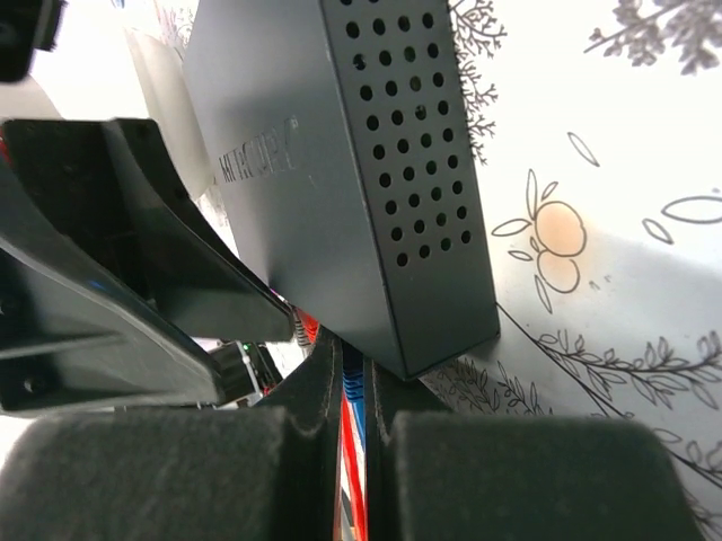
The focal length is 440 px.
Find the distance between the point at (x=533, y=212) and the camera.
7.7 centimeters.
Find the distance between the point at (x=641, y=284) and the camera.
6.4 centimeters.
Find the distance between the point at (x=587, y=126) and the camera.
6.3 centimeters.
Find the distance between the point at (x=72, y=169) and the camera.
17.6 centimeters.
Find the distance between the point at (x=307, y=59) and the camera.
7.9 centimeters.
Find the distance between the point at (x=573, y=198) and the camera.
6.9 centimeters.
